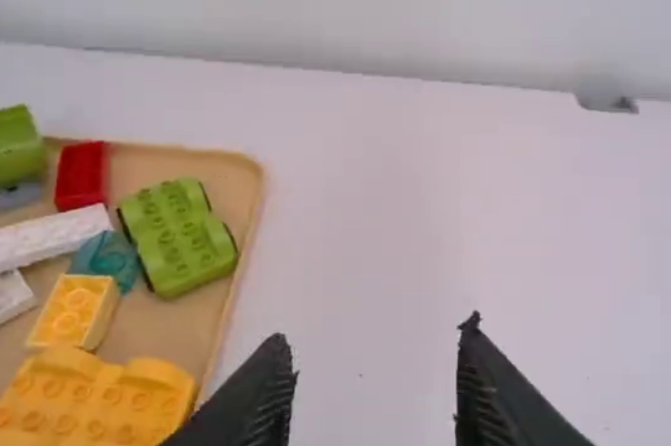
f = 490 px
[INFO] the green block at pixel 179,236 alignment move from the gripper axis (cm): left by 13.7, down by 11.2
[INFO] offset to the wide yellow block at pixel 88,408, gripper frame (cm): left by 14.9, down by 14.5, forward by 10.3
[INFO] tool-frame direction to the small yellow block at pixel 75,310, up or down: down
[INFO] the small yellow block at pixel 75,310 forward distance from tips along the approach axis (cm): 15.7
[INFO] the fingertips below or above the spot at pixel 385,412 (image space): above
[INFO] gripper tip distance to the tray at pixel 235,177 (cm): 34.0
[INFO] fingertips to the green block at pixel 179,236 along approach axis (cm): 21.9
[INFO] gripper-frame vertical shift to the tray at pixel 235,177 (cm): down by 10.6
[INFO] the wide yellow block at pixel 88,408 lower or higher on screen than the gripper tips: lower
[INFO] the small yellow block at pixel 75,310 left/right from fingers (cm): left by 18.2
